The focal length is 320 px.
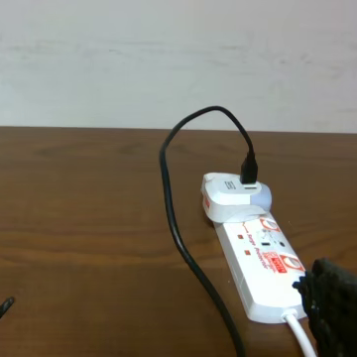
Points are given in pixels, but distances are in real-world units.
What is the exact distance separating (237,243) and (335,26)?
449 mm

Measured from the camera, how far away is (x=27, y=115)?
1.876 ft

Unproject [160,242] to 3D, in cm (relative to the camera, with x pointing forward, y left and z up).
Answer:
(34.6, 2.0, -6.8)

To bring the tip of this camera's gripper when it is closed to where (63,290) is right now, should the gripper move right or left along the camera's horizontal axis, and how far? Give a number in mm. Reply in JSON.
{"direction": "left", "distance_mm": 91}

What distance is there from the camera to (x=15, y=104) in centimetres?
55.8

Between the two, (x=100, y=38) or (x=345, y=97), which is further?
(x=345, y=97)

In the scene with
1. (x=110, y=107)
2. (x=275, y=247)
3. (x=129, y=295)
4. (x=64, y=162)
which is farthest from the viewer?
(x=110, y=107)

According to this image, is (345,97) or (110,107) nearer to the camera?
(110,107)

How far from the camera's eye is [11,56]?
51.4 cm

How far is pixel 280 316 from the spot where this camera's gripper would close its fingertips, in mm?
216

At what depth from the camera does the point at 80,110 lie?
22.93 inches

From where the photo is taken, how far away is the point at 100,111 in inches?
23.19

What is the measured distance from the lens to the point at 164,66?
0.563 metres

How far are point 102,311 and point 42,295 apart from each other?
57mm

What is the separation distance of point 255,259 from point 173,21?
40.5cm

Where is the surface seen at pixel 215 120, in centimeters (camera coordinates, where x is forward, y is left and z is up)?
(63.0, -6.9, 11.1)

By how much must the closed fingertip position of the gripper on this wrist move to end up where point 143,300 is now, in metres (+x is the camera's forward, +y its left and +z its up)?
(0.187, 0.019, -0.072)

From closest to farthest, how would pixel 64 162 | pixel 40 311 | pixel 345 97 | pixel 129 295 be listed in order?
pixel 40 311 < pixel 129 295 < pixel 64 162 < pixel 345 97

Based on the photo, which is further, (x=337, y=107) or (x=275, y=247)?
(x=337, y=107)

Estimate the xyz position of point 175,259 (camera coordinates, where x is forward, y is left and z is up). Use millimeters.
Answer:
(327, 5, -81)

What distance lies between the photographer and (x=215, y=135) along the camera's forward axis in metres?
0.590

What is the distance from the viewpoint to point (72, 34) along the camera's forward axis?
20.14 inches

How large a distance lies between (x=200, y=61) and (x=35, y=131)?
321 mm

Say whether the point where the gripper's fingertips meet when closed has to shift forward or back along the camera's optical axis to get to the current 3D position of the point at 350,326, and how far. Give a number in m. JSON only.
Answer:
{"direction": "back", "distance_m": 0.020}

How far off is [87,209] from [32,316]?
0.487ft

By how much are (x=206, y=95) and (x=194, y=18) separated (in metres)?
0.134

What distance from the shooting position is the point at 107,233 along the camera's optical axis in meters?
0.349
